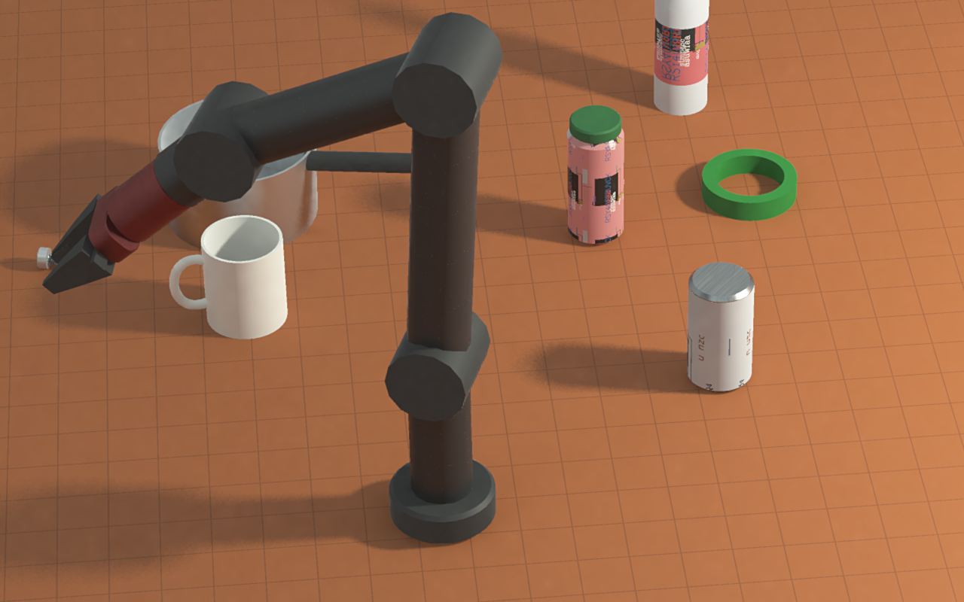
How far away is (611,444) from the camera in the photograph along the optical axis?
3733mm

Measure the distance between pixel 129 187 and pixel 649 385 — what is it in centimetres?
61.0

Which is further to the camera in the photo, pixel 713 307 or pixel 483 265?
pixel 483 265

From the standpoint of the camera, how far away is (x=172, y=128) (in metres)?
4.05

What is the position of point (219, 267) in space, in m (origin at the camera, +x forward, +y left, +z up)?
(3.836, 0.270, 0.034)

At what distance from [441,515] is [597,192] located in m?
0.51

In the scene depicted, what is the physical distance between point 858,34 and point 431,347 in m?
1.02

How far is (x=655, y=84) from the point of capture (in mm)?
4200

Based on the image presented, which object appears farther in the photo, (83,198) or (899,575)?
(83,198)

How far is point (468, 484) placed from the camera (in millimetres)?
3613

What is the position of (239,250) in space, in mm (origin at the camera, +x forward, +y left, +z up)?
(3915, 254, 52)

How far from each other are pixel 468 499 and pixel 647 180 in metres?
0.61

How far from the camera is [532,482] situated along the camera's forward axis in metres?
3.69

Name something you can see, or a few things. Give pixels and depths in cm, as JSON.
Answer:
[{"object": "can", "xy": [720, 326], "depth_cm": 374.1}, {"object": "jar", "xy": [595, 174], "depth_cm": 394.2}]

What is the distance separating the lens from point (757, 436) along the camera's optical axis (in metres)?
3.74

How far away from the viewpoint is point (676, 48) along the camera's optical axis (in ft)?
13.60

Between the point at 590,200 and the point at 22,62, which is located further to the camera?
the point at 22,62

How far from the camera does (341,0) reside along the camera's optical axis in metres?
4.41
